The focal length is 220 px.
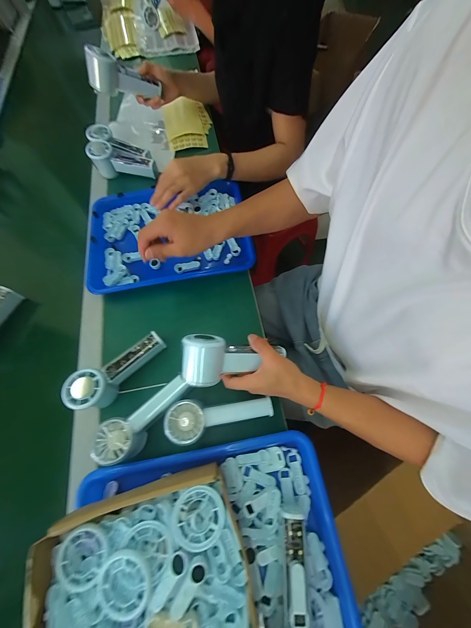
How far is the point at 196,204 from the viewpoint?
1.644 feet

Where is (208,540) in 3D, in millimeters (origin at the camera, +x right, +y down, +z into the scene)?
(-30, 253, 241)

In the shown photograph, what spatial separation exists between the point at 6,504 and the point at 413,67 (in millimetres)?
828

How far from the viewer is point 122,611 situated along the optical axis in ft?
0.714

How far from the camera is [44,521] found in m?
0.409

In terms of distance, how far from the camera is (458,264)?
160 mm

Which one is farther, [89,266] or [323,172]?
[89,266]

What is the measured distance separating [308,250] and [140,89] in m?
1.008

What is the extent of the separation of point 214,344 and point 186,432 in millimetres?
133

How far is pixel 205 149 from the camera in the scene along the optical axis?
574 millimetres

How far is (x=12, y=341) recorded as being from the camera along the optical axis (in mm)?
449

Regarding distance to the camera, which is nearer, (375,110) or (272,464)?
(375,110)

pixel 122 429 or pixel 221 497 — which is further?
pixel 122 429

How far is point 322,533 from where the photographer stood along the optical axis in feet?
0.944

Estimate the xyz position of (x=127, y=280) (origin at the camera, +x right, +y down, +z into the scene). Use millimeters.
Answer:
(-217, -68, 433)

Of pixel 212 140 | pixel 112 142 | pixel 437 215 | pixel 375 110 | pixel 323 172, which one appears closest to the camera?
pixel 437 215

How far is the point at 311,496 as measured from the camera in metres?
0.305

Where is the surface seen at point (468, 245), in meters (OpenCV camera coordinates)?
(0.163, -0.048, 0.151)

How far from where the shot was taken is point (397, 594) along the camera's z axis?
54.0 centimetres

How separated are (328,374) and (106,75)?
764mm

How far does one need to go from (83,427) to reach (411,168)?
58.7 centimetres

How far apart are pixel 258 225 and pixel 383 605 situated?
3.073ft

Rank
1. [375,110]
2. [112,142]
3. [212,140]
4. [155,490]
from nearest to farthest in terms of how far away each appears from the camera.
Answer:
[375,110], [155,490], [112,142], [212,140]
